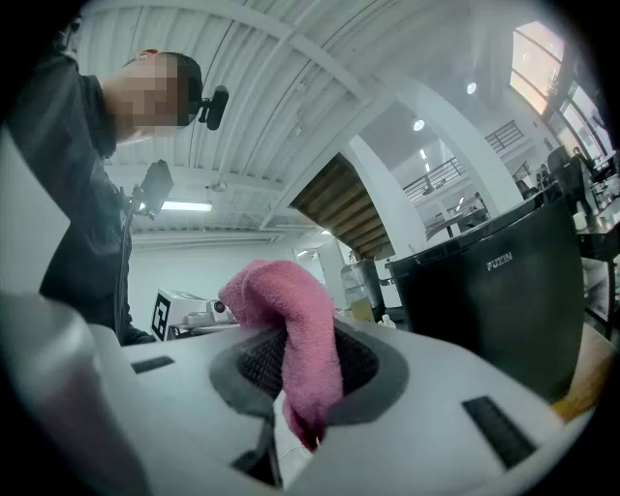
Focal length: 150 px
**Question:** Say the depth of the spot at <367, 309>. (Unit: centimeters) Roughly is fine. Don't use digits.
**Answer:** two hundred eight centimetres

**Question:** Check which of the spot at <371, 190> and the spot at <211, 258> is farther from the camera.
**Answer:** the spot at <211, 258>

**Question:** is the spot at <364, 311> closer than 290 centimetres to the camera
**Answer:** yes

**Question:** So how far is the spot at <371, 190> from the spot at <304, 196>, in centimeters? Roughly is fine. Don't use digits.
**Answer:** one hundred forty-one centimetres

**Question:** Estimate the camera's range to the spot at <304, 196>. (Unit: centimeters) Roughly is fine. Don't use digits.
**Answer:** two hundred sixty centimetres

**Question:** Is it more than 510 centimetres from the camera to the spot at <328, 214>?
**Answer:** no

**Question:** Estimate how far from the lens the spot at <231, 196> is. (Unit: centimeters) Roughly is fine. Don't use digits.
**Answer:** two hundred twenty-eight centimetres

